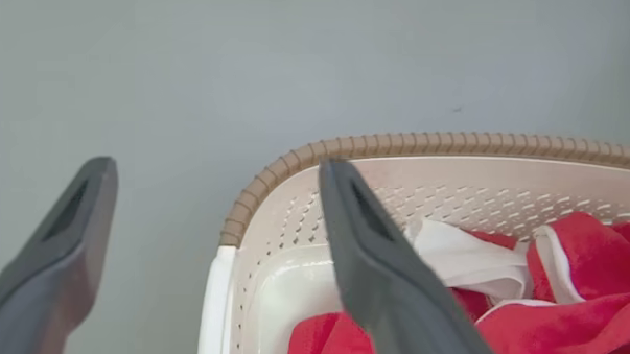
camera range to the point at (113, 95): 15.3 inches.
far object the point at (495, 2) vs the point at (447, 193): The point at (495, 2).
farther one between the point at (135, 295) and the point at (515, 73): The point at (515, 73).
the point at (158, 108) depth (from camera): 15.5 inches.
the point at (220, 152) distance from viewpoint: 15.5 inches.
the point at (113, 95) / the point at (135, 295) distance: 6.3 inches.
